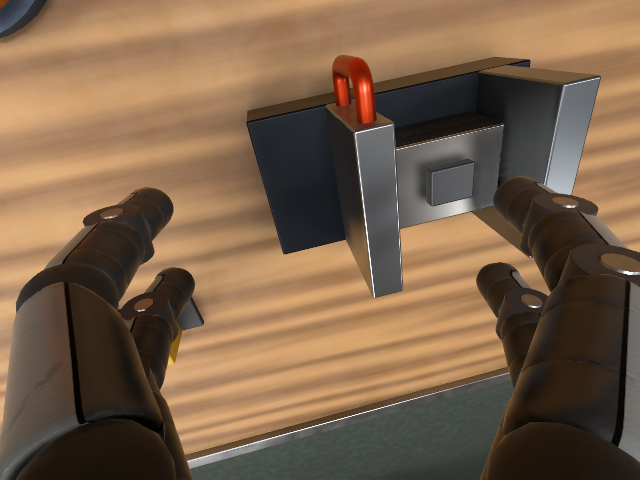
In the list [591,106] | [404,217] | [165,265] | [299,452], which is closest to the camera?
[591,106]

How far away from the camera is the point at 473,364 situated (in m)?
0.57

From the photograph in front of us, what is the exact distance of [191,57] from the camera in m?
0.28

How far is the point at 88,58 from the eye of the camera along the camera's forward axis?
10.50 inches

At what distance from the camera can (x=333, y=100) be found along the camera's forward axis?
0.902ft

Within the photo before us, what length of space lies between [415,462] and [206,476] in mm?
1497

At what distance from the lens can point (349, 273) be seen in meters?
0.42

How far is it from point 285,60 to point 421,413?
2396mm

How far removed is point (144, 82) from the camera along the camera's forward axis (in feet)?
0.92

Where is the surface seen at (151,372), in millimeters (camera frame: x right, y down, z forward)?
(-49, 38, 98)

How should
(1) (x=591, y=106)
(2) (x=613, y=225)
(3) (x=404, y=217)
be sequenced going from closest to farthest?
(1) (x=591, y=106) < (3) (x=404, y=217) < (2) (x=613, y=225)

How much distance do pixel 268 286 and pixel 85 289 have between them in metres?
0.34

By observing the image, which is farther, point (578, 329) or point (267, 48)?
point (267, 48)

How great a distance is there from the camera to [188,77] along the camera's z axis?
0.28 meters

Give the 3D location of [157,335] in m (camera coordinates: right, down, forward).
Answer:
(-0.054, 0.032, 0.112)

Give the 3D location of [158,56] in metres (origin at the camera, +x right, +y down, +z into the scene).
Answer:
(-0.131, -0.149, 0.274)

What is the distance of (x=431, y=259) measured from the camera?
0.43 m

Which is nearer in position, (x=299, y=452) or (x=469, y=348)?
(x=469, y=348)

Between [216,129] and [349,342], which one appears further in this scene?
[349,342]

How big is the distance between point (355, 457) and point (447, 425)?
674 mm

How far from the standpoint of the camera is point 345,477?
245.6 cm

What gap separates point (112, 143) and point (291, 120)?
0.17 meters

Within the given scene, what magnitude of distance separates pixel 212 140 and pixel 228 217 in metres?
0.08
